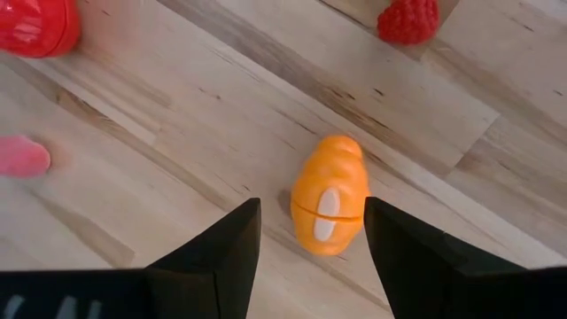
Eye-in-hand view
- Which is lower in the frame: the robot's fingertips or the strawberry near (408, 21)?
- In the frame, the robot's fingertips appear lower than the strawberry near (408, 21).
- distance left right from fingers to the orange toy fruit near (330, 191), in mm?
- 10 mm right or so.
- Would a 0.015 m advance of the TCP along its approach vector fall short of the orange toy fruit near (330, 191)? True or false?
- True
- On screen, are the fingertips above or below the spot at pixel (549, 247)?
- The fingertips appear above the spot at pixel (549, 247) in the photo.
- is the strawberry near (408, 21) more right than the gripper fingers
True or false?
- True
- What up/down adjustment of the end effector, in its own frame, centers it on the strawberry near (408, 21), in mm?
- It's 69 mm up in the gripper's frame.
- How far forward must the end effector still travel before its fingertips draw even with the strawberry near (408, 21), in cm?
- Estimated 4.6 cm.
